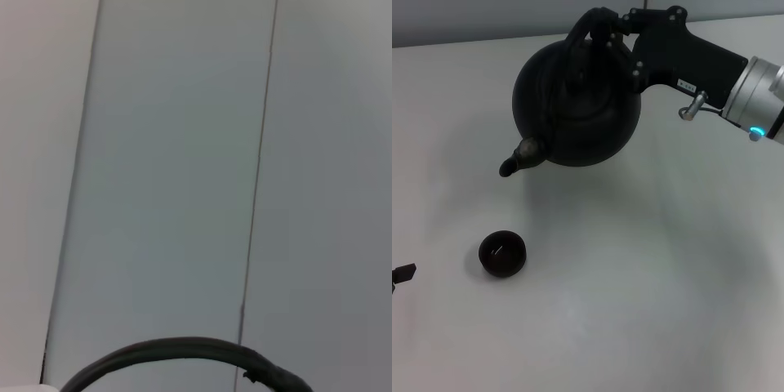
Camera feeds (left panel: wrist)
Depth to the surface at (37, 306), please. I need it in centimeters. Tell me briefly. Seen from the camera, the surface at (37, 306) lies at a depth of 80.1 cm.
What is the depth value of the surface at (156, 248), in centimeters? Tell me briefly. The range from the camera to the surface at (156, 248) is 67.1 cm.
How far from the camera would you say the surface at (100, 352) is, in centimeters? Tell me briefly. The camera sees the surface at (100, 352) at a depth of 72.7 cm.
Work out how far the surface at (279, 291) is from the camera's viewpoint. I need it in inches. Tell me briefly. Along the camera's viewing axis, the surface at (279, 291) is 21.0 in out.
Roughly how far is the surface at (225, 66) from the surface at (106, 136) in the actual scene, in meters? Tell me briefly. Taking depth into account, the surface at (225, 66) and the surface at (106, 136) are 0.244 m apart.
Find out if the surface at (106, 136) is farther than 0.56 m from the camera Yes.
